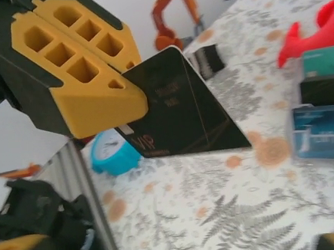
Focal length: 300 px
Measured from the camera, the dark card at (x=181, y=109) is 13 cm away.
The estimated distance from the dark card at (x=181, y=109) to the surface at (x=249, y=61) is 43 cm.
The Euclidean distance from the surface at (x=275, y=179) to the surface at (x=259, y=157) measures 4 cm.
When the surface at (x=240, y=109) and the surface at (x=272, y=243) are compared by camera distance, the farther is the surface at (x=240, y=109).
